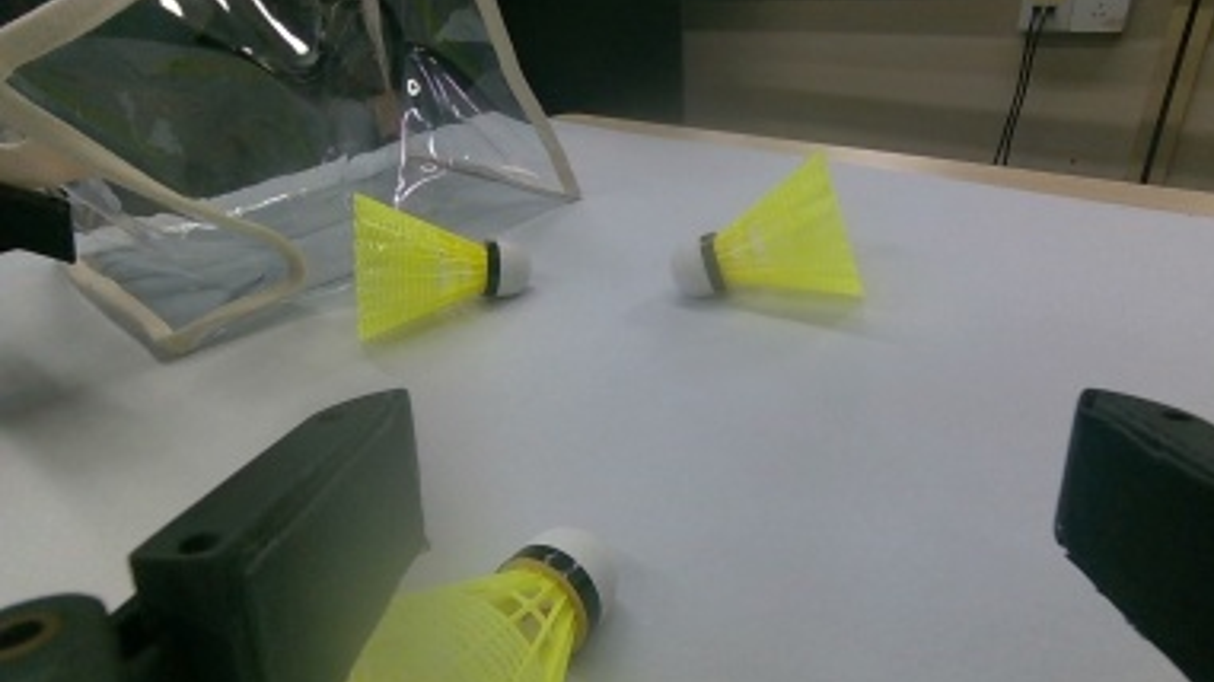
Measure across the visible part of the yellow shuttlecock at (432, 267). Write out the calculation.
Actual span ≈ 7.5 cm
Opposite edges: (355, 267), (527, 267)
Span in the image = 527 - 355 = 172 px
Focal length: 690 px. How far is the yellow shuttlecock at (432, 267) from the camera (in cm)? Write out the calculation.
Distance from the camera = focal length · actual span / span in the image = 690 · 7.5 / 172 = 30.1 cm
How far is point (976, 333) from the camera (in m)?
0.273
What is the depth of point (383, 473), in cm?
8.1
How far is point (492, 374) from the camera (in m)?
0.278
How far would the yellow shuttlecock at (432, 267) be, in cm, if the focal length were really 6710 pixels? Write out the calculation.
Distance from the camera = focal length · actual span / span in the image = 6710 · 7.5 / 172 = 292.6 cm
